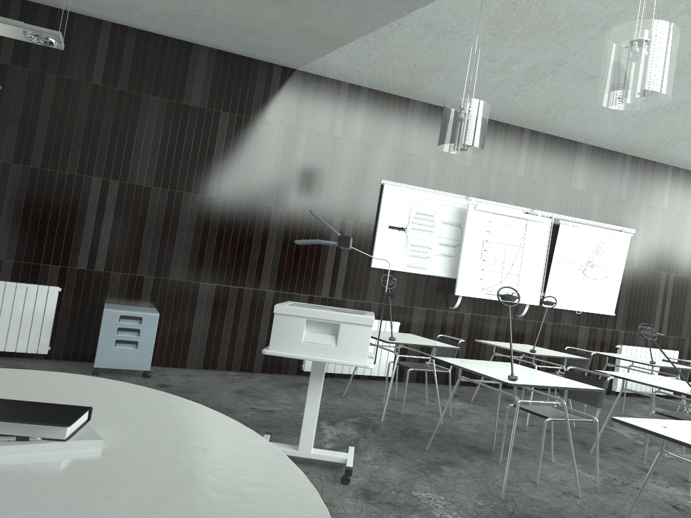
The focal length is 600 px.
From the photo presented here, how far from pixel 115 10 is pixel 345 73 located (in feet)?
7.76

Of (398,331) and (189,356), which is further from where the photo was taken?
(398,331)

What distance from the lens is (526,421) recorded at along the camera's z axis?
5.60 meters

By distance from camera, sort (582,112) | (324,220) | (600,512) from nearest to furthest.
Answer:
(600,512), (324,220), (582,112)

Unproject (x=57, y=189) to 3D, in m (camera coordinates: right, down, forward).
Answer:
(-2.68, -0.64, 5.57)

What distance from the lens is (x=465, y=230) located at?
6.90 m

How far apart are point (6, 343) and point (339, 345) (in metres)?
3.75

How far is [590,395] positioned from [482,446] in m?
0.92

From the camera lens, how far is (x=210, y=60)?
610cm

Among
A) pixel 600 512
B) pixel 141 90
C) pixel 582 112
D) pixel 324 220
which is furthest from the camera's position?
pixel 582 112

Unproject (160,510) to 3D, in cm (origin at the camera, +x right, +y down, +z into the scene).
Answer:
(-28, 38, 90)

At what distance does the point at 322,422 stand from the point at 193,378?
164 cm

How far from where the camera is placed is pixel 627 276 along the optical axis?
26.6 ft

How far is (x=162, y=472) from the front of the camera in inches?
41.6

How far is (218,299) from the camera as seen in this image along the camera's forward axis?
20.1 ft

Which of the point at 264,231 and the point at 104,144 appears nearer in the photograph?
the point at 104,144

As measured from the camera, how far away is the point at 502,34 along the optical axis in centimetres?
583

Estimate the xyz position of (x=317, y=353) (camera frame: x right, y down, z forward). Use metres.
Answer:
(-0.15, 0.52, 3.29)

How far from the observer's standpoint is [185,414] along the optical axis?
146cm

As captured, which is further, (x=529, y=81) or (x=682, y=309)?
(x=682, y=309)

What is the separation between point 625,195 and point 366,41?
4335mm

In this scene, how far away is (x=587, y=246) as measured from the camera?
7647 millimetres

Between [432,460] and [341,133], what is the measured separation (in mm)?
3831
